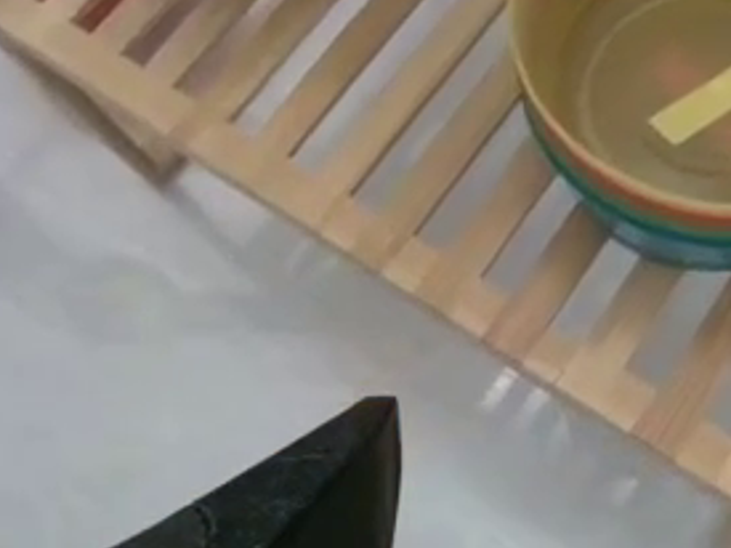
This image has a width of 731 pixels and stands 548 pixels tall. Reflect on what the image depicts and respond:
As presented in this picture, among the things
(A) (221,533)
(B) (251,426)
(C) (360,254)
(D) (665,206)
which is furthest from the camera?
(B) (251,426)

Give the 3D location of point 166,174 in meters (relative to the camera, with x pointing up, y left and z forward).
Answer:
(0.060, 0.116, 0.555)

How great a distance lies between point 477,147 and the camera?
294 millimetres

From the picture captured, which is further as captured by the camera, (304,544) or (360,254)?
(360,254)

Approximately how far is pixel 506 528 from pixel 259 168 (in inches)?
8.48

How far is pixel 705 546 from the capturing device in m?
0.385

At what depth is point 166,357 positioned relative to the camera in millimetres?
500

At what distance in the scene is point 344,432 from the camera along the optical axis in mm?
95

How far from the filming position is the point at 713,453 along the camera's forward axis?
0.240 metres

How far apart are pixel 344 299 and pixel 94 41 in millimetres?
192

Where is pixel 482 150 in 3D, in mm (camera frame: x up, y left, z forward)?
(43, -41, 296)

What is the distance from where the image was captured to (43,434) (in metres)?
0.505

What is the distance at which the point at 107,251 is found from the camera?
54.0 cm

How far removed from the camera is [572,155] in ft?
0.691

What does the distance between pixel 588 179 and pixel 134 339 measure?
1.155 feet

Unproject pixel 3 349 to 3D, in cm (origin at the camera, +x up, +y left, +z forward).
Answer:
(-4.3, 19.9, 53.3)

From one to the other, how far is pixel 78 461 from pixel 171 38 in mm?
252

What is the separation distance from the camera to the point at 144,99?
33.4 cm

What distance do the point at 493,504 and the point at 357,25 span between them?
235mm

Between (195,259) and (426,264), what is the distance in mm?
266

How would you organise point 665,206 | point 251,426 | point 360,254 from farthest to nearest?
point 251,426 > point 360,254 > point 665,206

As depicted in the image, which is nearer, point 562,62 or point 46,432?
point 562,62
